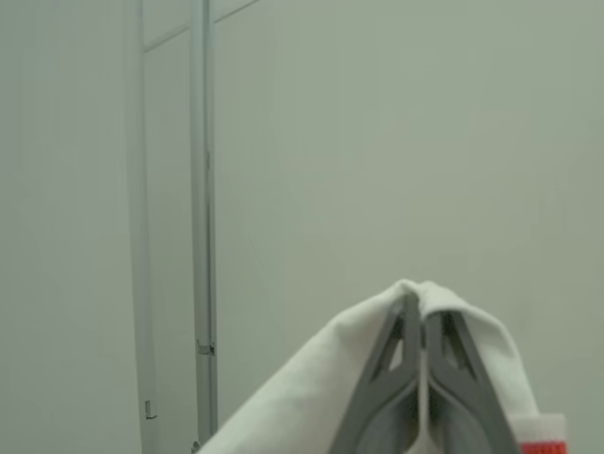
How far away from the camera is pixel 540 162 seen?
0.50m

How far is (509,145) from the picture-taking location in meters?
0.53

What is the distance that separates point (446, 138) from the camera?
0.58 meters

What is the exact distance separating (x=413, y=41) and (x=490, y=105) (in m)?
0.14

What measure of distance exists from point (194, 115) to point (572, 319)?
0.72 m

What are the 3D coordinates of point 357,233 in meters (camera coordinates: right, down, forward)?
(0.079, 0.010, 0.688)

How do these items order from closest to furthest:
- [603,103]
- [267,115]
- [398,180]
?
[603,103] < [398,180] < [267,115]

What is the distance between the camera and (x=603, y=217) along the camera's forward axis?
0.46m

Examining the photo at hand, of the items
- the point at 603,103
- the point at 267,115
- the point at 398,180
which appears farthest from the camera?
the point at 267,115

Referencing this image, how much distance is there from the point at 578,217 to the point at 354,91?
1.157ft

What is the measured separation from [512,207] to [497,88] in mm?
140

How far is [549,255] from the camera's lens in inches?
19.64

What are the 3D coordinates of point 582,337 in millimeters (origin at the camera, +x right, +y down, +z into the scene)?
(312, 122, 475)

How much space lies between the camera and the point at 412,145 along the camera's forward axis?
61.8cm

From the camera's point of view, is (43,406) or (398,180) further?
(43,406)

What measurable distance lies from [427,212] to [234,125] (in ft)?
1.35

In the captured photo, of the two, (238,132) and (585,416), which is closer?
(585,416)

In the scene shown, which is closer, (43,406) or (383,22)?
(383,22)

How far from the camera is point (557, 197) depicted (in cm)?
49.0

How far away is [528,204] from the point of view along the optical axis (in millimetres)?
512

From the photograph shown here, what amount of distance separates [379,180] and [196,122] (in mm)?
406

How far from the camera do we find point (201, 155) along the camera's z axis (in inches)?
36.31

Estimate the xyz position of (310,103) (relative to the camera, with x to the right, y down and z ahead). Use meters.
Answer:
(0.016, -0.184, 0.742)
